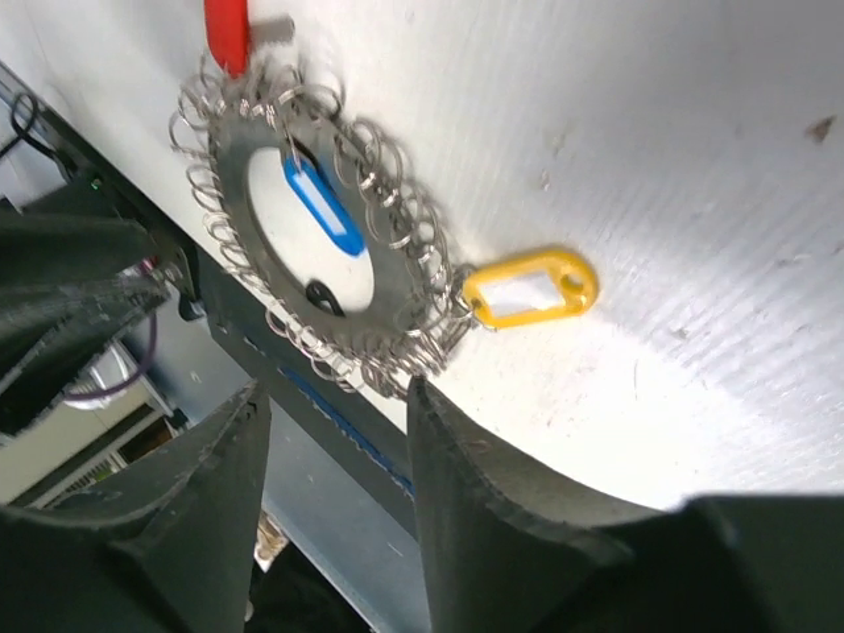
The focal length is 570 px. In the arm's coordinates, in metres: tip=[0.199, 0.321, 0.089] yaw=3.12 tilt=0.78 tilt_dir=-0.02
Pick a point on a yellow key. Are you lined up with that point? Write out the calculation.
Yellow key: pixel (537, 289)
Spot straight below the gripper: (500, 250)
Gap right in the picture: about 0.016 m
Gap up in the picture: about -0.005 m
Picture right, in the arm's axes = (cos(yaw), sin(yaw)) = (cos(3.12), sin(3.12)) = (-1.000, 0.022)
Picture up, in the arm's axes = (-sin(yaw), cos(yaw)) = (-0.022, -1.000)
Move = gap right * picture right + gap up * picture up = 0.016 * (-1.000, 0.022) + (-0.005) * (-0.022, -1.000) = (-0.016, 0.005) m
Target = tip + move = (0.199, 0.321) + (-0.016, 0.005) = (0.183, 0.326) m
Distance to move = sqrt((-0.016)^2 + 0.005^2) = 0.017 m
Lined up (within 0.02 m)? 0.017 < 0.02, so yes
